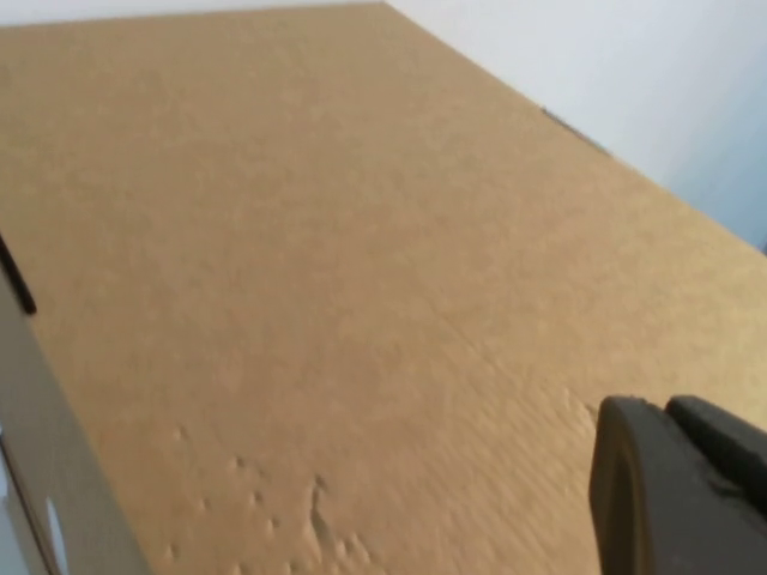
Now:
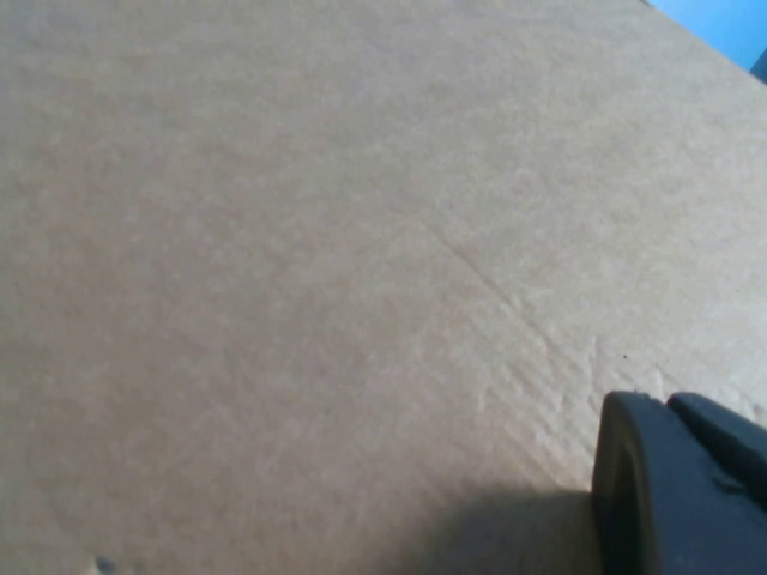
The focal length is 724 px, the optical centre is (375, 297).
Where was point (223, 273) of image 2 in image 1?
[301, 327]
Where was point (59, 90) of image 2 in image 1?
[211, 228]
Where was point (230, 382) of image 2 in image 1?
[304, 382]
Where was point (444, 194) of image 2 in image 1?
[438, 284]
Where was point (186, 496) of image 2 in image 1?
[280, 433]
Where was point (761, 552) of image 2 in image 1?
on the gripper
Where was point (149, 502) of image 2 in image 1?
[261, 435]
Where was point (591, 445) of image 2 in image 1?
[514, 424]
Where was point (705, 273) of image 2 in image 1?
[613, 333]
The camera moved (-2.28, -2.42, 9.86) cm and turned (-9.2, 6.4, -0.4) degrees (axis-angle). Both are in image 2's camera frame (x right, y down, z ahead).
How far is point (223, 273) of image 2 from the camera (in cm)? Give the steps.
Match in image 1: (301, 327)
Lens distortion: small
Without the rotation = (301, 327) rotated by (9.2, -6.4, 0.4) degrees = (217, 209)
Shift in y = 209 - 273 = -64 px
Pixels from centre = 209 - 297 = -88 px
Depth = (focal length * move down - pixels from centre * move ahead) / shift = (724 * (-2.42) - (-88) * 9.86) / (-64) = (-1752.08 - (-867.68)) / (-64) = -884.4 / (-64) = 13.8 cm
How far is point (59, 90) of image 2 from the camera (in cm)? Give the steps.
Match in image 1: (211, 228)
Lens distortion: small
Without the rotation = (211, 228) rotated by (9.2, -6.4, 0.4) degrees = (118, 102)
Shift in x = 118 - 59 = 59 px
Pixels from centre = 118 - 375 = -257 px
Depth = (focal length * move right - pixels from centre * move ahead) / shift = (724 * (-2.28) - (-257) * 9.86) / 59 = (-1650.72 - (-2534.02)) / 59 = 883.3 / 59 = 15.0 cm
